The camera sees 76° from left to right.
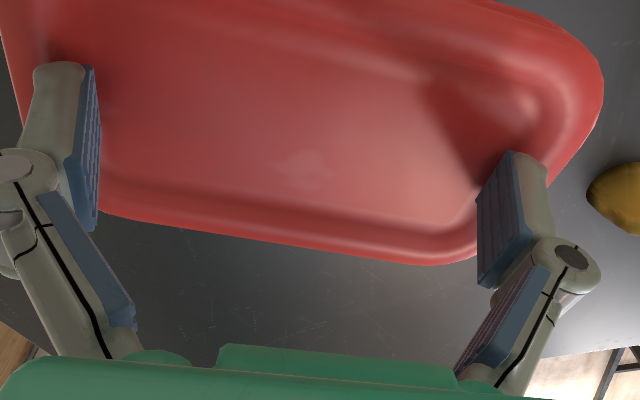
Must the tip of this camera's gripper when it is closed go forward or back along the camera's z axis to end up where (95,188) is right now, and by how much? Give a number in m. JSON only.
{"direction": "back", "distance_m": 0.029}

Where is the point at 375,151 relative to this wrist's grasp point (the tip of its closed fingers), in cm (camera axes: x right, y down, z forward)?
(2.1, 0.1, 0.8)

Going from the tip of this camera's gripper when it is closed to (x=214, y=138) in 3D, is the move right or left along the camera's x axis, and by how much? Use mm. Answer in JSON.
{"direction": "left", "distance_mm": 30}

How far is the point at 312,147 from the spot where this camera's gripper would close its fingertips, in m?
0.006

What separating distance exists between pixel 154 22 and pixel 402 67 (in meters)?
0.07

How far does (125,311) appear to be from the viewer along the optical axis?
63 millimetres

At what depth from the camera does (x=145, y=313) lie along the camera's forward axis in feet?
1.00

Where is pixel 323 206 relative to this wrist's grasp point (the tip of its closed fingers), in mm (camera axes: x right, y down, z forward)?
(4, 20, 23)

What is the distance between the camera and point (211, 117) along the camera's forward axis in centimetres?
12.4

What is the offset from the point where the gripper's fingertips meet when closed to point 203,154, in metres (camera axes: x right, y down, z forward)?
(-0.035, 0.003, 0.007)

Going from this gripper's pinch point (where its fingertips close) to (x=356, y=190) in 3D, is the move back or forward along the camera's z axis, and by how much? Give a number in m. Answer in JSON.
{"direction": "forward", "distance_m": 0.019}

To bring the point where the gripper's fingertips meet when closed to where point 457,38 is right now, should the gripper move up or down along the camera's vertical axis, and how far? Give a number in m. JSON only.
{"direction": "up", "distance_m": 0.024}

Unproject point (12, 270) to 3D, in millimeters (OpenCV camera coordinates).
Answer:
(-62, 14, 82)

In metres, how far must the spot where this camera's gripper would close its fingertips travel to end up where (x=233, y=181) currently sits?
0.03

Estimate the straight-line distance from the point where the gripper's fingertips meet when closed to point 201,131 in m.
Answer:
0.03

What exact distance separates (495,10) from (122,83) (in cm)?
10.3

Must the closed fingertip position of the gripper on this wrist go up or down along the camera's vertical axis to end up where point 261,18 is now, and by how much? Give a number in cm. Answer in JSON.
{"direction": "up", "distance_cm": 2.9}

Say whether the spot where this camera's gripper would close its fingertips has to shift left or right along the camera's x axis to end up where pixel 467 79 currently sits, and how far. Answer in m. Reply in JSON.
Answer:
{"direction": "right", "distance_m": 0.045}

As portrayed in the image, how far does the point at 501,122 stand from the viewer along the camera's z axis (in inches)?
5.00

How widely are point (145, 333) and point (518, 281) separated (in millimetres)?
307
